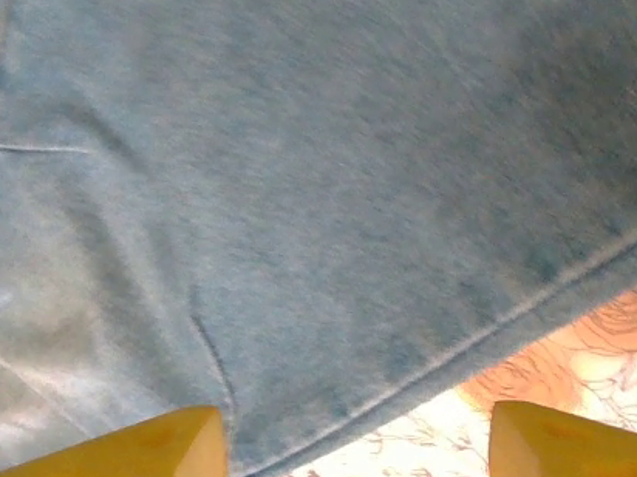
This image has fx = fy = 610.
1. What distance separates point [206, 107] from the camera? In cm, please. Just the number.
18.7
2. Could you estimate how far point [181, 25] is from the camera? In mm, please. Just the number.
178
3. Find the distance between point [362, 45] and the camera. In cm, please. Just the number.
14.8
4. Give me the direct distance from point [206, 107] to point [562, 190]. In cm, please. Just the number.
10.8
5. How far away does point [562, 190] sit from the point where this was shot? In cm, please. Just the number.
13.6
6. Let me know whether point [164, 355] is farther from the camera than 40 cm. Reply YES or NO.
NO.
